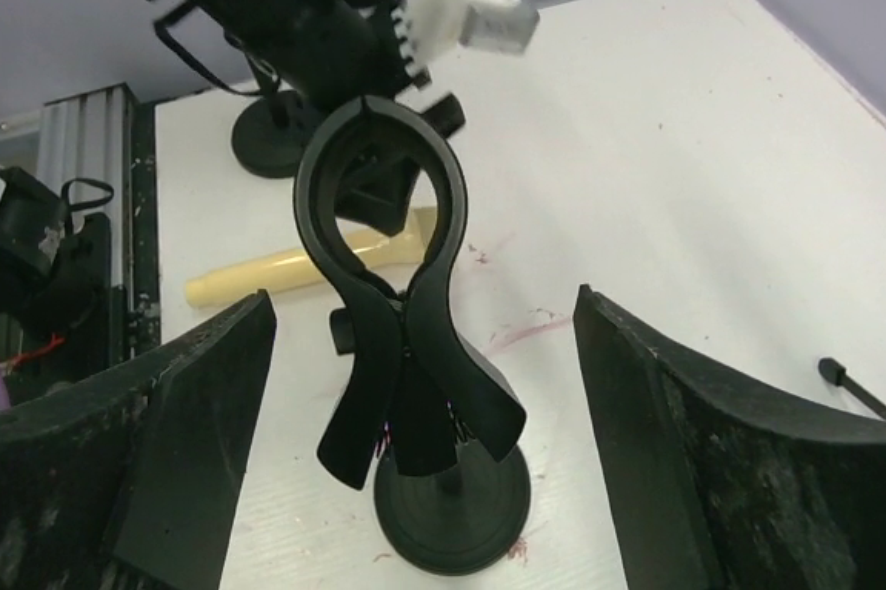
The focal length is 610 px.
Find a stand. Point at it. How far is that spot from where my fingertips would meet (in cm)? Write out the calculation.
Where the fingertips would meet: at (424, 307), depth ~ 14.9 cm
Stand: at (456, 520), depth ~ 40.8 cm
Ahead = object depth - fingertip depth = 40.8 - 14.9 = 25.9 cm
Right of the fingertips ~ 1.1 cm
Down from the fingertips ~ 17.9 cm
Distance = sqrt(ahead**2 + right**2 + down**2) = sqrt(25.9**2 + 1.1**2 + 17.9**2) = 31.5 cm
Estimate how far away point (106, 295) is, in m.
0.529
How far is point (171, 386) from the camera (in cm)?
9.4
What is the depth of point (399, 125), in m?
0.152
